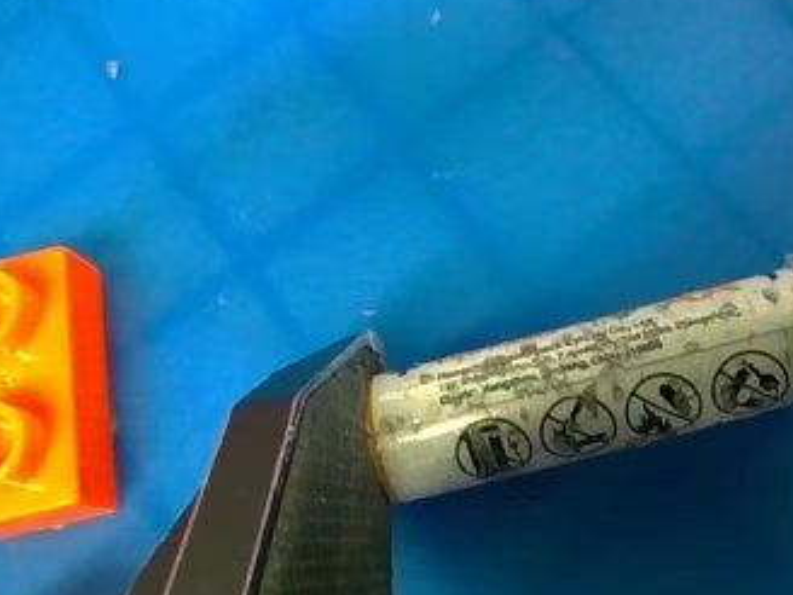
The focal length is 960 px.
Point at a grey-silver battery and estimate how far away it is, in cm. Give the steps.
Location: (714, 356)
Endpoints: (580, 325), (613, 448)
Apparent size = sqrt((613 - 580)^2 + (448 - 325)^2) = 127 px
Real size: about 1.3 cm
Distance from the camera = focal length * real size / apparent size = 960 * 1.3 / 127 = 9.8 cm
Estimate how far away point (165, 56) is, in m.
0.135
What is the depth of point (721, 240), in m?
0.114
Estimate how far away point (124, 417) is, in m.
0.117
